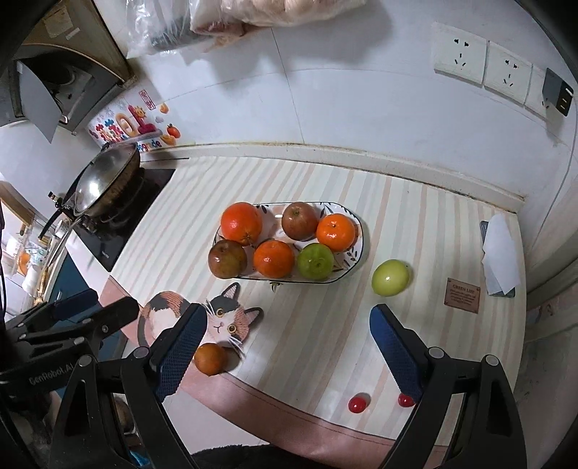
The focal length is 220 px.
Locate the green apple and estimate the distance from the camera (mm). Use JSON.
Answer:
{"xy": [390, 278], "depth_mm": 288}

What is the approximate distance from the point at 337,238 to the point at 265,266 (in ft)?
0.384

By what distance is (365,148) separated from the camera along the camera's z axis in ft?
1.378

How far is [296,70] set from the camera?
313mm

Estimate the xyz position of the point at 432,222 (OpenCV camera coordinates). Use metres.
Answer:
(0.273, -0.044, 0.357)

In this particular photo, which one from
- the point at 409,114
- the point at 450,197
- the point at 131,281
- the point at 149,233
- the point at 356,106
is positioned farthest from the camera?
the point at 149,233

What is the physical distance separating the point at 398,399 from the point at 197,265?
0.436 metres

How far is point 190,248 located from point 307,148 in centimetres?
34.6

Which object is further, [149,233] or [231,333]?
[149,233]

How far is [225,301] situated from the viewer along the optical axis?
380 millimetres

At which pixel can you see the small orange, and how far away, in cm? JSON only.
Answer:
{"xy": [210, 358], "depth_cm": 28.7}

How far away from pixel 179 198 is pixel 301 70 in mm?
454

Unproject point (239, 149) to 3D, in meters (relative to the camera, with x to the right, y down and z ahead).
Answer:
(-0.132, -0.262, 0.559)

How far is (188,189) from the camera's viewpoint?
57.4 cm

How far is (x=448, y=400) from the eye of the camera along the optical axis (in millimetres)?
43

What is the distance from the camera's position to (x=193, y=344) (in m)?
0.092

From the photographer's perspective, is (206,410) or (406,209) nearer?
(406,209)

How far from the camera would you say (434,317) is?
0.280 m

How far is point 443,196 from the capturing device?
14.80 inches
